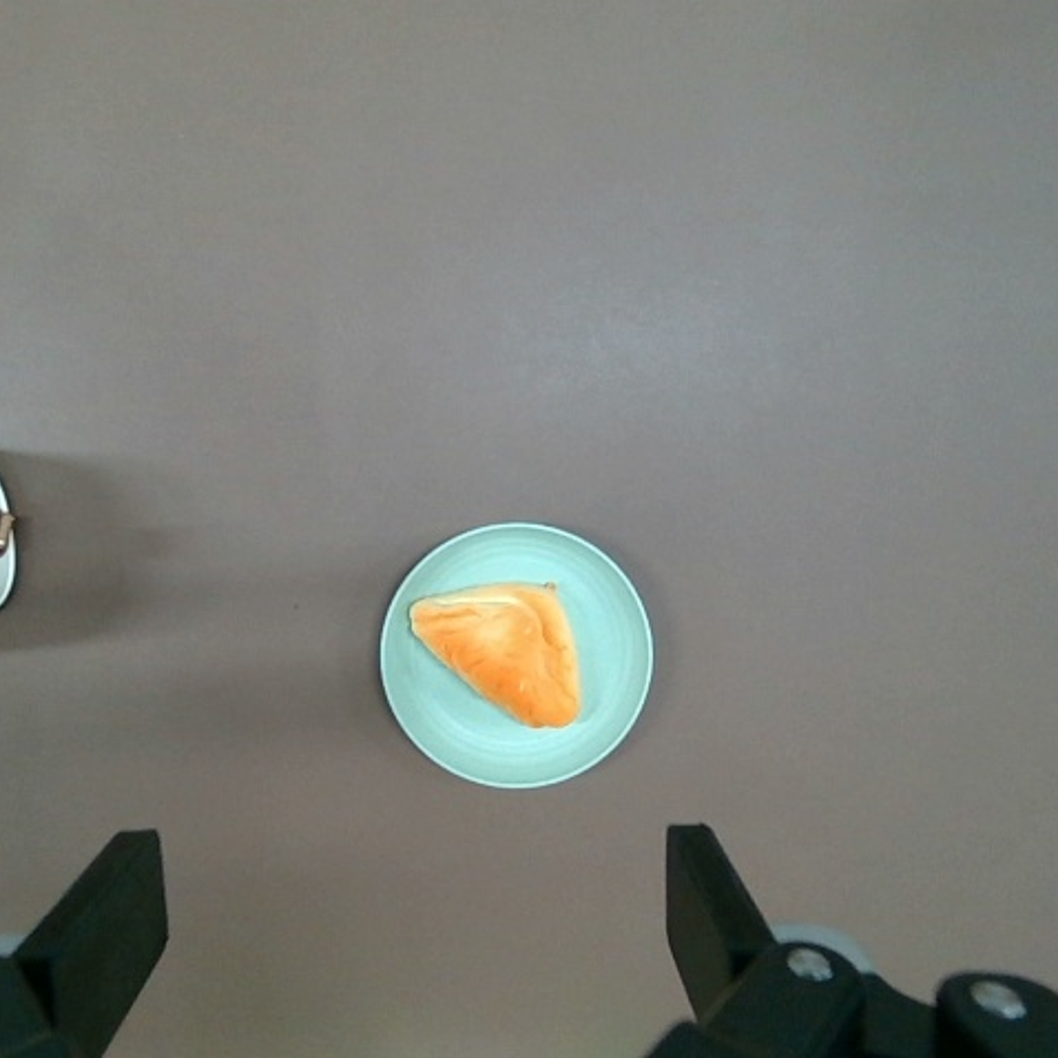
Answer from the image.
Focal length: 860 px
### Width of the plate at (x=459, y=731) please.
20.1 cm

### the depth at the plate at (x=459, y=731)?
64.7 cm

